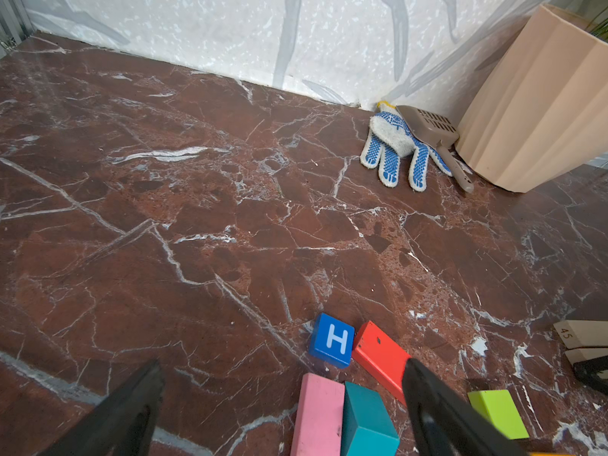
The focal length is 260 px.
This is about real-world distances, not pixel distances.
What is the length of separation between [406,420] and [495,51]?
54.6 centimetres

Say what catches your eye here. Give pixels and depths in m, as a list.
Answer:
- lime block [499, 412]: 0.219 m
- teal block [364, 422]: 0.173 m
- pink block [317, 414]: 0.176 m
- blue cube [332, 343]: 0.206 m

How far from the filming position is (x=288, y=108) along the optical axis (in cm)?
39.9

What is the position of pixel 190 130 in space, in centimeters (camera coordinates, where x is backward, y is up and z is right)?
(-31.0, 11.5, -14.4)

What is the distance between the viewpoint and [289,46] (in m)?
0.417

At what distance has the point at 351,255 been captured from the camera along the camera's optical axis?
0.919 ft

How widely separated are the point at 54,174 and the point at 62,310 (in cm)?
13.1

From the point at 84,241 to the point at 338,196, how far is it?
0.263 meters

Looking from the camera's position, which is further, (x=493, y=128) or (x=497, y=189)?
(x=497, y=189)

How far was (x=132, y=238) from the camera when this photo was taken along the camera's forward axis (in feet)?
0.704

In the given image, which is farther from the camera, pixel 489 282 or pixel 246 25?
pixel 246 25

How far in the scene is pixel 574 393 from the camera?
0.272m

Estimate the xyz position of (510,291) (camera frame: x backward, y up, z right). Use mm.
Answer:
(-323, -69, 240)

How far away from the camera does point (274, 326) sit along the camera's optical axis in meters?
0.214

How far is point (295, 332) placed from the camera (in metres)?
0.216

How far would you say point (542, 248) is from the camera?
39.3cm

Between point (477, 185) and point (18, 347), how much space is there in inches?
22.00

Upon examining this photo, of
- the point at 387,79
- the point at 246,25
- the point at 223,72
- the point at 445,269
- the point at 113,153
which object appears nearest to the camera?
the point at 113,153
